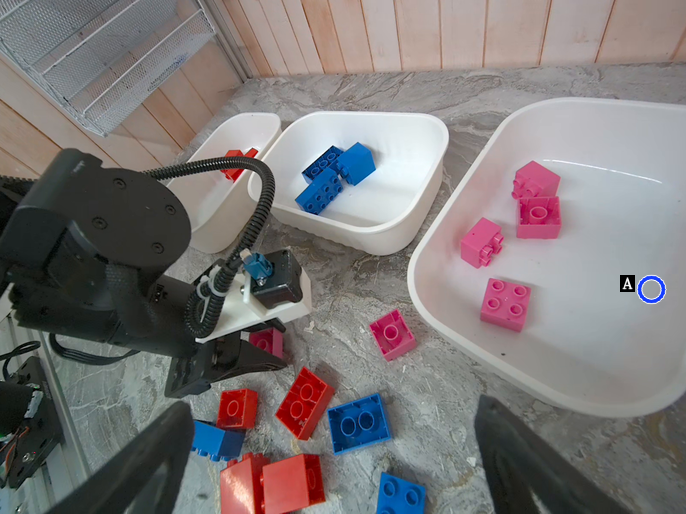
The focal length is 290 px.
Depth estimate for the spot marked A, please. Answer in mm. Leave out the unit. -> 222
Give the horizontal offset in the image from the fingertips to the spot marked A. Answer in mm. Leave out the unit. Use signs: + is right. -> 252
